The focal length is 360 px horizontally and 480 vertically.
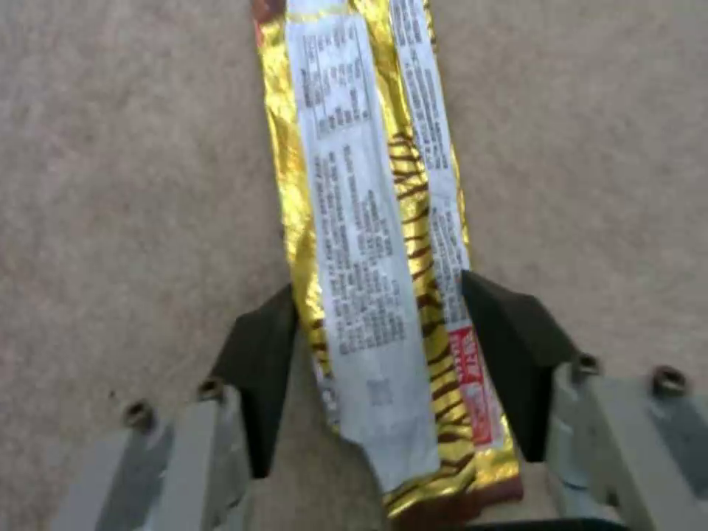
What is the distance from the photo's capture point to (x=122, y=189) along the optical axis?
0.468 ft

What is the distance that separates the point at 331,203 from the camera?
14.5cm

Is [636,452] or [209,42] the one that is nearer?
[636,452]

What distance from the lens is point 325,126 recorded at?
0.148m

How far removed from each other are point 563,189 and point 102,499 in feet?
0.547

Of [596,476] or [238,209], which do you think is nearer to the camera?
[596,476]

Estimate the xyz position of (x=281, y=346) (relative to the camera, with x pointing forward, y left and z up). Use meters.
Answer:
(0.103, 0.021, -0.018)

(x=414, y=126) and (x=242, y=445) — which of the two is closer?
(x=242, y=445)

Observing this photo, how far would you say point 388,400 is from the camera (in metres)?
0.138

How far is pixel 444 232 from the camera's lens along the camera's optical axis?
0.144 m

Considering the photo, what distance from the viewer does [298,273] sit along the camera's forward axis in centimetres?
14.3

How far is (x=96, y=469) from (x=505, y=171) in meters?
0.149

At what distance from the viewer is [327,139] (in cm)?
14.7

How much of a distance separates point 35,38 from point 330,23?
0.385 ft

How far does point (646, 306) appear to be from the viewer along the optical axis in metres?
0.149

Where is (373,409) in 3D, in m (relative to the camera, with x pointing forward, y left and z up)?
(0.138, -0.007, -0.042)

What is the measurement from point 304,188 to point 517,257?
0.288 ft

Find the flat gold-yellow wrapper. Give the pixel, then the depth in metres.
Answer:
(354, 184), 0.145 metres
